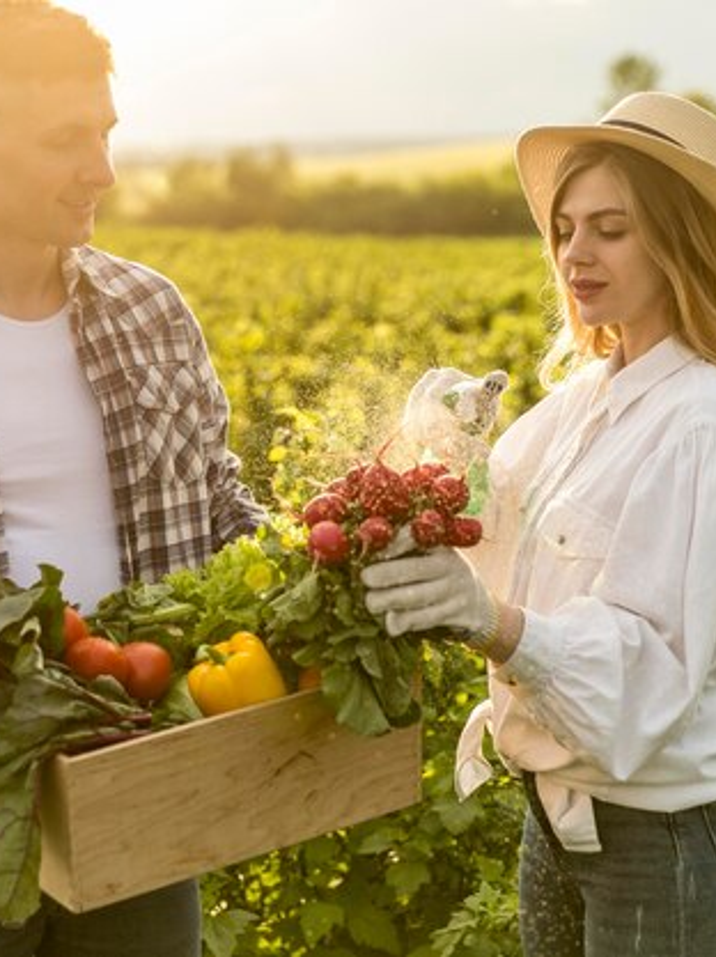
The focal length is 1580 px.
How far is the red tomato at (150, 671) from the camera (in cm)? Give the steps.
Edge pixels: (147, 641), (147, 702)
Actual size ≈ 8.3 cm
Size in pixels = 702 - 641 = 61 px
Depth = focal length × actual size / size in pixels = 1580 × 8.3 / 61 = 215.0 cm
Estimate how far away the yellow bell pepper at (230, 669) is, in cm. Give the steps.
Edge pixels: (191, 698), (272, 658)
Actual size ≈ 12.2 cm
Size in pixels = √((272 - 191)² + (698 - 658)²) = 90 px
Depth = focal length × actual size / size in pixels = 1580 × 12.2 / 90 = 214.2 cm
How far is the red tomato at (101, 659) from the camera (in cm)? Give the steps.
Edge pixels: (66, 659), (126, 659)
Actual size ≈ 8.2 cm
Size in pixels = 126 - 66 = 60 px
Depth = focal length × actual size / size in pixels = 1580 × 8.2 / 60 = 215.9 cm
